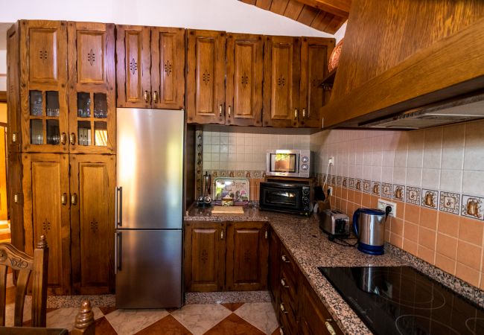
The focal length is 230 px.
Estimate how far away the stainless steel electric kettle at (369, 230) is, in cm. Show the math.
Opposite edges: (372, 208), (372, 254)
Real span ≈ 26.9 cm
Apparent span = 254 − 208 = 46 px
Distance from the camera = focal length × real span / apparent span = 230 × 26.9 / 46 = 134.5 cm
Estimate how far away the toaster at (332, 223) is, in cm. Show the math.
Opposite edges: (319, 223), (350, 223)
Real span ≈ 20.6 cm
Apparent span = 350 − 319 = 31 px
Distance from the camera = focal length × real span / apparent span = 230 × 20.6 / 31 = 152.8 cm
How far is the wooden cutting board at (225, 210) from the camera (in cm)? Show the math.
Opposite edges: (211, 210), (243, 210)
Real span ≈ 32.3 cm
Apparent span = 243 − 211 = 32 px
Distance from the camera = focal length × real span / apparent span = 230 × 32.3 / 32 = 232.2 cm
